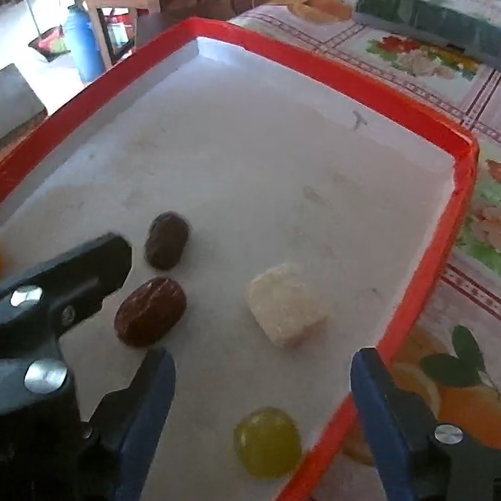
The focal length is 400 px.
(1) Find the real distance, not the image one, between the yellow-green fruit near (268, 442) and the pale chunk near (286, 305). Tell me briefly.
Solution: Straight-line distance, the yellow-green fruit near (268, 442) to the pale chunk near (286, 305): 5.0 centimetres.
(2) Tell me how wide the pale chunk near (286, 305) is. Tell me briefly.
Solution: For the pale chunk near (286, 305), the width is 2.4 centimetres.
